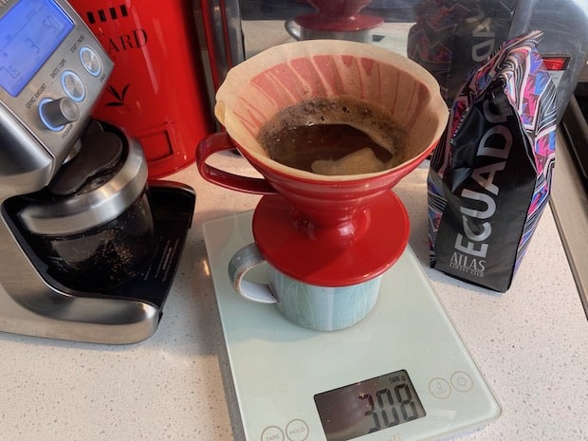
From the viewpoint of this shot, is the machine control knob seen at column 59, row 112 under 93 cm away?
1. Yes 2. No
1
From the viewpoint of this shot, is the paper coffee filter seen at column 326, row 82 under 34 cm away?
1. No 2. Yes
1
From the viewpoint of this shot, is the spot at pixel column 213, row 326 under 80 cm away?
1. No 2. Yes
2
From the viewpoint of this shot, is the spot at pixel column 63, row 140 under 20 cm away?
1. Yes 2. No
2
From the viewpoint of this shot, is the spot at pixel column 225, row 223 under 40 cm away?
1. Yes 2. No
2
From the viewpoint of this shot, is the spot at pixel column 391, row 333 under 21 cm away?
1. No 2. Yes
1
